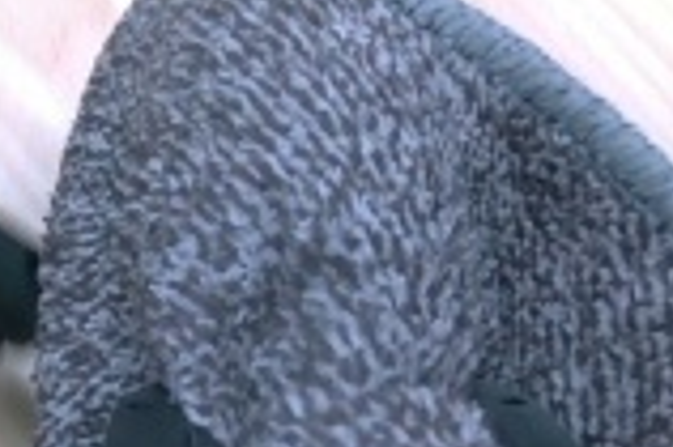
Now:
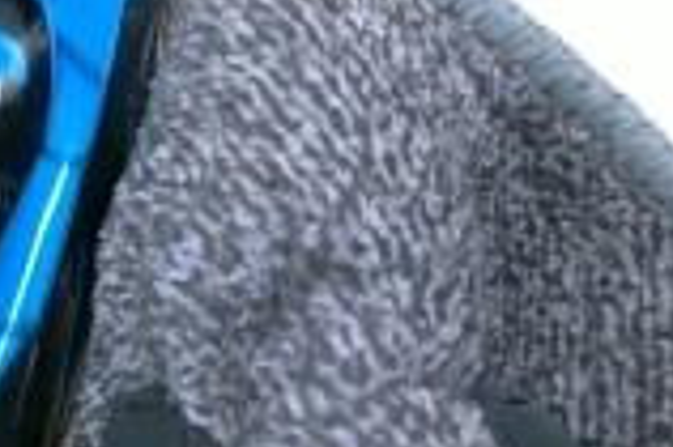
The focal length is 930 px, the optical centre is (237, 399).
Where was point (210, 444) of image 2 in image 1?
moved
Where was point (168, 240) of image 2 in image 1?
moved
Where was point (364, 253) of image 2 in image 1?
moved
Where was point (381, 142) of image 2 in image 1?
moved
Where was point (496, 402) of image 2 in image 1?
on the gripper
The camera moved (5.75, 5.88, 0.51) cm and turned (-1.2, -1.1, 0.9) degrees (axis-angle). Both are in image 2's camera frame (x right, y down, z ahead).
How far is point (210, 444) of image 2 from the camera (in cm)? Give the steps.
Same point in image 1: it moved, so can't triangulate
Depth by eye ≈ 8.5 cm
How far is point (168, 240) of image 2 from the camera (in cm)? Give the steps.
Same point in image 1: it moved, so can't triangulate
Depth by eye ≈ 9.4 cm
